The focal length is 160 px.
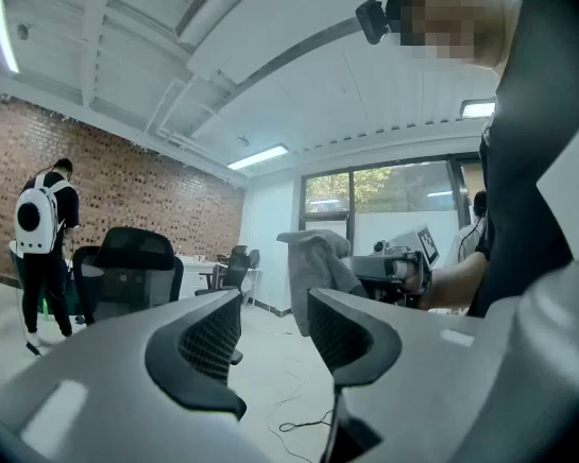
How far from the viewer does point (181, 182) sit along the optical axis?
2.41 metres

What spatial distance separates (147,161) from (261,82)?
2.17 meters

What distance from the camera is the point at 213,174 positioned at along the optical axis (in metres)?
2.96

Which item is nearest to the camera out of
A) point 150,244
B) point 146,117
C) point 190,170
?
point 150,244

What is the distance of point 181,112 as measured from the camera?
1.63 metres

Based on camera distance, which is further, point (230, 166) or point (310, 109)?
point (230, 166)

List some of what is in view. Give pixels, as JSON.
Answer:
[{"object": "cloth", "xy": [312, 269]}]

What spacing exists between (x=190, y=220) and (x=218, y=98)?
6.788 ft

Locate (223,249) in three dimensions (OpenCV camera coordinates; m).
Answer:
(-1.375, 0.387, 3.207)

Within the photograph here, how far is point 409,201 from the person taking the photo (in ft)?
7.13

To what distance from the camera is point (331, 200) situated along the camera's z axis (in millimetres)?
2835

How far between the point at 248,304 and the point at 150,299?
107.40 inches

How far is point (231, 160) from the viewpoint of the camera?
2846mm

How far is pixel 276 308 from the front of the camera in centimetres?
276.8

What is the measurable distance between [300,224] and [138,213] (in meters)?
2.77

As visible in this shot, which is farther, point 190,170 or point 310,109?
point 190,170

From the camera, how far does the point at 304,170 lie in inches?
119.41

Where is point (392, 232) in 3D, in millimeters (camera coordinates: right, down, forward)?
(1569, 33, 2259)
